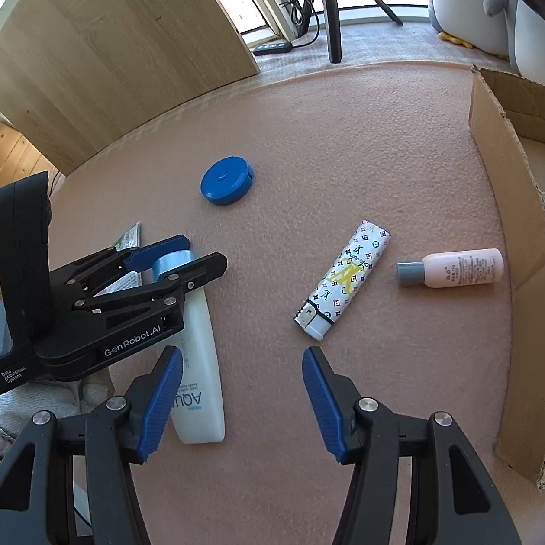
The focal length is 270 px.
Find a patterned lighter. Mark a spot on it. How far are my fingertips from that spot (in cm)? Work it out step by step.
Where the fingertips would meet: pixel (243, 356), depth ≈ 12.9 cm
Patterned lighter: pixel (356, 260), depth ≈ 15.1 cm
Forward = object depth − fingertip depth = 15.1 − 12.9 = 2.2 cm
Right of the fingertips ≈ 6.9 cm
Down from the fingertips ≈ -5.0 cm
Total distance = √(forward² + right² + down²) = √(2.2² + 6.9² + (-5.0)²) = 8.8 cm
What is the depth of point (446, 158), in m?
0.144
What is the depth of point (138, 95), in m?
0.341
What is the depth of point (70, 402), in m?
0.132
